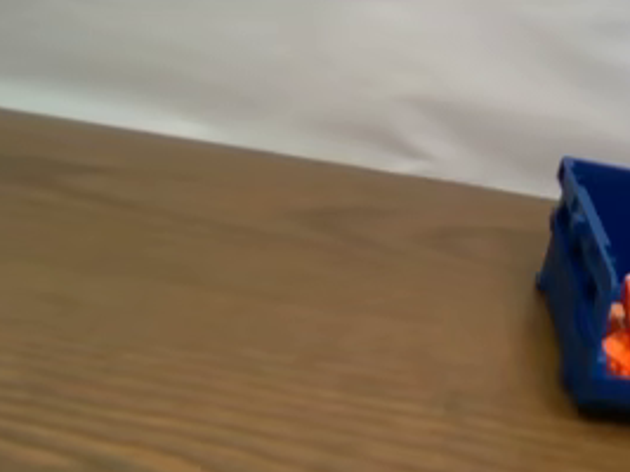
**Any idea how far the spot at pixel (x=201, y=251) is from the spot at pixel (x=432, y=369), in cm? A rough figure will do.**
17 cm.

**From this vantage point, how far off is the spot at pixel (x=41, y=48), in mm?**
626 mm.

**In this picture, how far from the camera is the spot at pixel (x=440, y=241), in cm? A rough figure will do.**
53 cm.

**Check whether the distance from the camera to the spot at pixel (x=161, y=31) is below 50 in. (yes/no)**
Yes.

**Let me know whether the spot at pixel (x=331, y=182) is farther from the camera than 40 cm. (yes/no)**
Yes.

